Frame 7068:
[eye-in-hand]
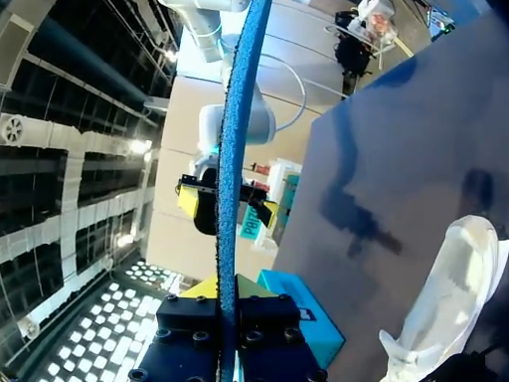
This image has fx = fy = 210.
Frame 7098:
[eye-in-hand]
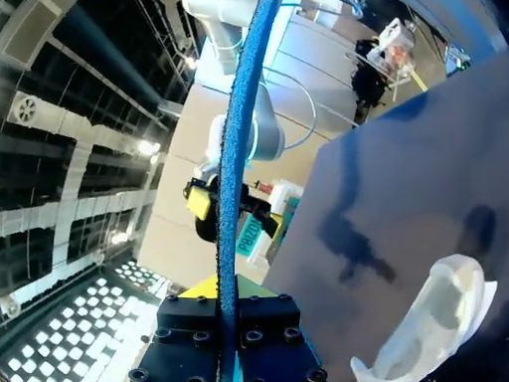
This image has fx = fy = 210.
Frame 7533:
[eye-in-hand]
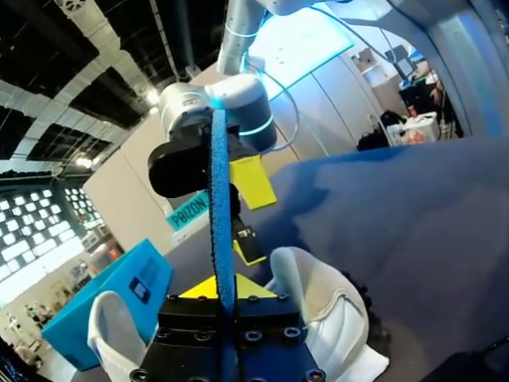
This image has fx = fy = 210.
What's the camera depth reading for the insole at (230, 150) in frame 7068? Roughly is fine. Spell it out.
seven centimetres
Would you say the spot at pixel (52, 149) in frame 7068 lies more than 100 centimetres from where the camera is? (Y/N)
Y
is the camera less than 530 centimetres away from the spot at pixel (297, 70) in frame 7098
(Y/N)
Y
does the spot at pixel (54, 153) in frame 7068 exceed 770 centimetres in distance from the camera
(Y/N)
N
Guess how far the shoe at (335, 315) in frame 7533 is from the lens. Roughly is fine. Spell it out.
nine centimetres
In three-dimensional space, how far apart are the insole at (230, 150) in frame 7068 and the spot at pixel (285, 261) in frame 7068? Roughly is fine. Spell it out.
eighty-five centimetres
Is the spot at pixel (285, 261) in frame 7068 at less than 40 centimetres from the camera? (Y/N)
N
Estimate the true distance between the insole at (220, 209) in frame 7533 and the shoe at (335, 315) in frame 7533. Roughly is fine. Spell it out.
eight centimetres
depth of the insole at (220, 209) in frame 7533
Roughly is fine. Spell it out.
eight centimetres
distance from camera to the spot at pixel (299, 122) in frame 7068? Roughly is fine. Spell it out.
two hundred eight centimetres
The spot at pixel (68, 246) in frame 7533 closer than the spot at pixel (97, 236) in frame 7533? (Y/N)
N
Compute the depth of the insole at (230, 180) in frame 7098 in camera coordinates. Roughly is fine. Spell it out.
seven centimetres
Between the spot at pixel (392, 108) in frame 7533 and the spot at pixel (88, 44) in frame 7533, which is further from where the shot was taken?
the spot at pixel (88, 44) in frame 7533
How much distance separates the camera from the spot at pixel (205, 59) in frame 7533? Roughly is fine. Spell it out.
six hundred four centimetres
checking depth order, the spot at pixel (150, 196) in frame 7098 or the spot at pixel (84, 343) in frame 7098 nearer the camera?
the spot at pixel (84, 343) in frame 7098
